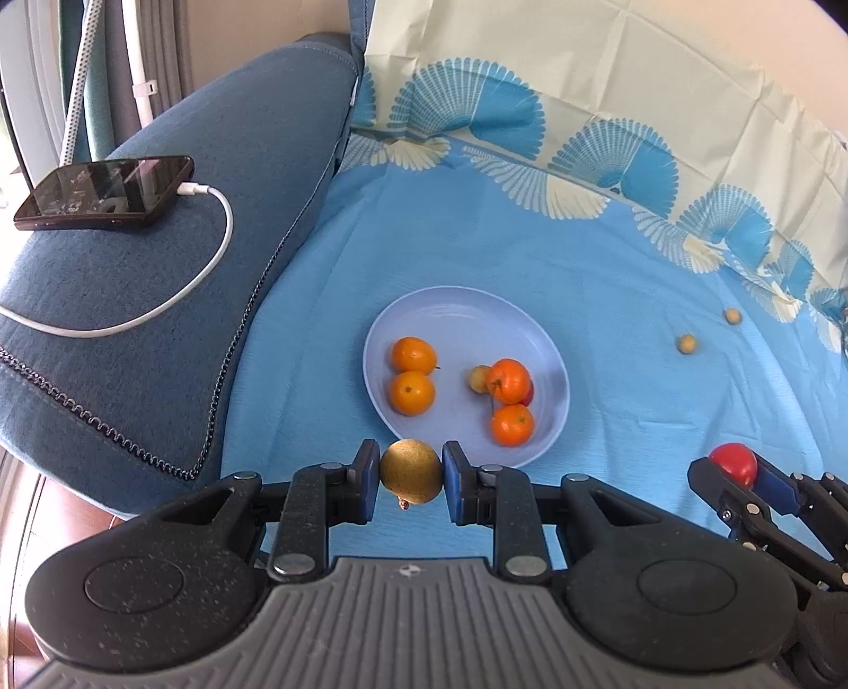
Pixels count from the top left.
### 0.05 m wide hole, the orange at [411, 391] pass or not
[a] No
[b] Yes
[b]

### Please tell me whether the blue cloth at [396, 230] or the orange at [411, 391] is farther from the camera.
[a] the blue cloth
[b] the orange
[a]

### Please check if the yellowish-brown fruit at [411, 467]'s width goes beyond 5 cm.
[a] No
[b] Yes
[a]

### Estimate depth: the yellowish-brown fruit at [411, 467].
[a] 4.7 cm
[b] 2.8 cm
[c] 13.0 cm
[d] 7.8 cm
[c]

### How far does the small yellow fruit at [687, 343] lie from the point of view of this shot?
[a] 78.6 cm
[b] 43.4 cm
[b]

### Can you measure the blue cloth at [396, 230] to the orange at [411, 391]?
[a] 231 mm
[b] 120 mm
[a]

